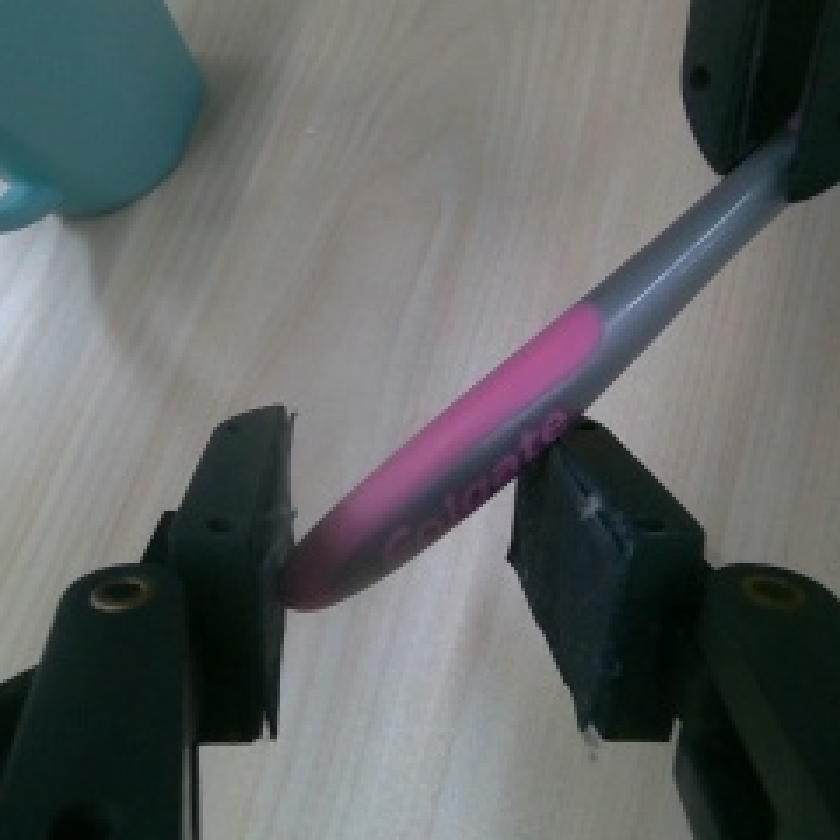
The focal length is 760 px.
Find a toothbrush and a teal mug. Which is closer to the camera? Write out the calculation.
Toothbrush: at (488, 435), depth ≈ 7.3 cm
Teal mug: at (50, 82), depth ≈ 20.0 cm
Comparison: 7.3 < 20.0
Answer: toothbrush
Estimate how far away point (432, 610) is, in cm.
16.9
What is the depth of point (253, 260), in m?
0.22
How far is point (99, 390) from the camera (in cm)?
22.2
